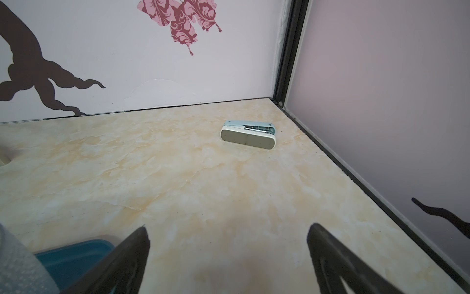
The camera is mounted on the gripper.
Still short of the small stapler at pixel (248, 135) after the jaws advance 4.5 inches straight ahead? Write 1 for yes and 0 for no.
1
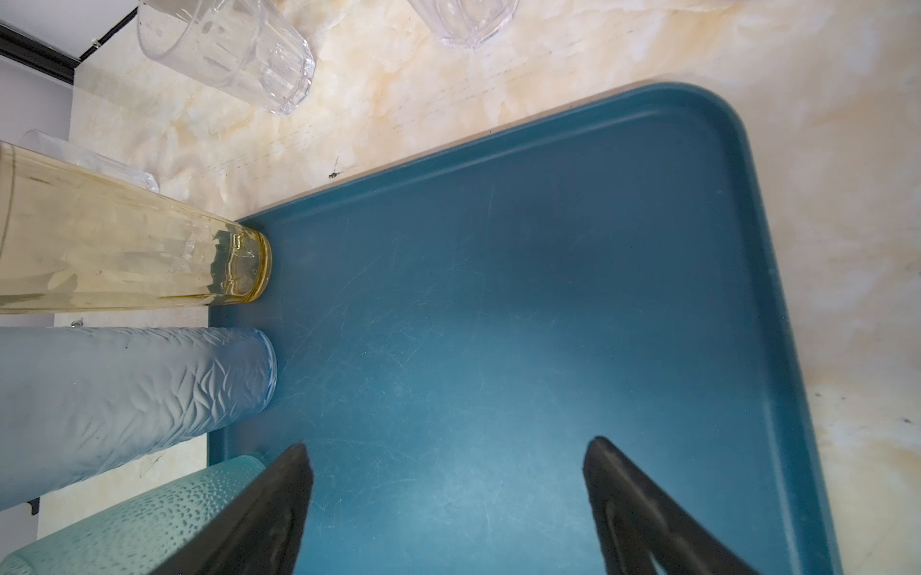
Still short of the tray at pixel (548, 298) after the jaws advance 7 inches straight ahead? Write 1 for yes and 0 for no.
0
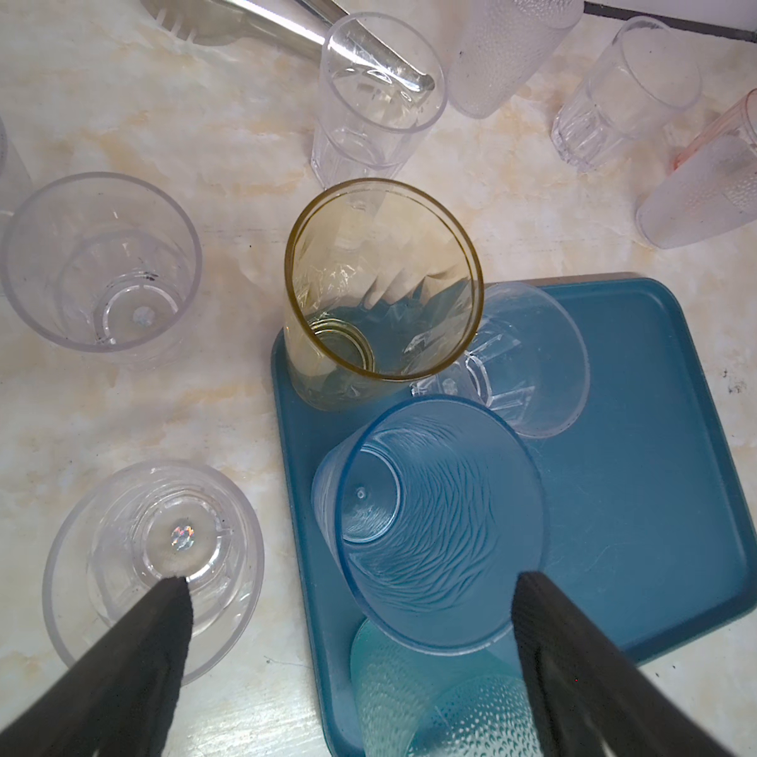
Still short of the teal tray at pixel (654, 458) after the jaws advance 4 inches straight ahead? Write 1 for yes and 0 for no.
1
